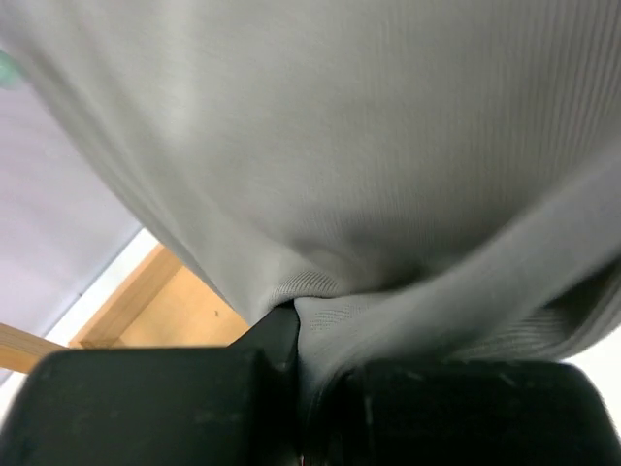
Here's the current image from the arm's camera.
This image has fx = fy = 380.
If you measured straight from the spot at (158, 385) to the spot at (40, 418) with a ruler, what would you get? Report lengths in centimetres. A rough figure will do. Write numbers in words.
one centimetre
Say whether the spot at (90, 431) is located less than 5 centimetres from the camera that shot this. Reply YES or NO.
YES
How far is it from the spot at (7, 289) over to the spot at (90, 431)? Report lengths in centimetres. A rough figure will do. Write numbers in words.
sixty-eight centimetres
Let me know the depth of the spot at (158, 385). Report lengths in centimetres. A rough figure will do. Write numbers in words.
three centimetres
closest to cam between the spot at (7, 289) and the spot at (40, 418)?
the spot at (40, 418)
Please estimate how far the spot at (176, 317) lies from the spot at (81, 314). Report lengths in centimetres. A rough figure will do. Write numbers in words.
nineteen centimetres
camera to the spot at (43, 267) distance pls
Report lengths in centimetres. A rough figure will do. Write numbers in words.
fifty-seven centimetres
